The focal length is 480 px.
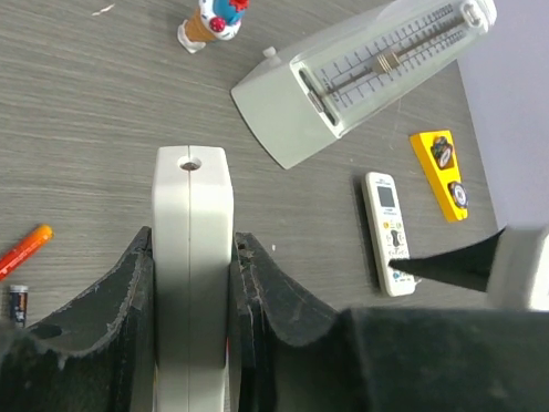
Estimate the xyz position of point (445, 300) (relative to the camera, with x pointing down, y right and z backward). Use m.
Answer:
(0.116, 0.207, -0.627)

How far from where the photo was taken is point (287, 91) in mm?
405

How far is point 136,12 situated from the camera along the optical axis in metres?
0.374

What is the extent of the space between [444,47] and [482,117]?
56.4 cm

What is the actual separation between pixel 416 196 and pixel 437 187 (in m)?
0.049

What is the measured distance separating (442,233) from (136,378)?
0.628 metres

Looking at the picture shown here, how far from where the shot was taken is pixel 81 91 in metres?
0.321

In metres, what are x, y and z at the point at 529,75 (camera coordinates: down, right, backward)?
(-0.213, 0.410, -0.826)

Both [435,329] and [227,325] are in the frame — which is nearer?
[435,329]

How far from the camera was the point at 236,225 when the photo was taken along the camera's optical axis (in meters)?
0.401

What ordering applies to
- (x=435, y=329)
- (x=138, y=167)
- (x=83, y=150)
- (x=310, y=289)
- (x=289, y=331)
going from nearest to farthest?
(x=435, y=329)
(x=289, y=331)
(x=83, y=150)
(x=138, y=167)
(x=310, y=289)

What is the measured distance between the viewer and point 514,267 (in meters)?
0.235

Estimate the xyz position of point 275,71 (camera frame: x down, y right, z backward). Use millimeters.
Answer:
(-114, -1, -406)

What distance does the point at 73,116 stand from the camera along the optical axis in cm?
31.3

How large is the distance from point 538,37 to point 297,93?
611mm

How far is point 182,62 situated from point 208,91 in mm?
34

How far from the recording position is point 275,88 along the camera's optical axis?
0.409 m

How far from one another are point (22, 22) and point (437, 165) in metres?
0.537

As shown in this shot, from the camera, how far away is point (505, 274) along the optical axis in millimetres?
239

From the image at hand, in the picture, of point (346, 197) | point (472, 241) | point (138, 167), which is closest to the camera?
point (138, 167)

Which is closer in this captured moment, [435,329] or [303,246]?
[435,329]

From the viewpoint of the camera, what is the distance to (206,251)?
113 millimetres

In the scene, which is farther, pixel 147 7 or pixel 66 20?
pixel 147 7
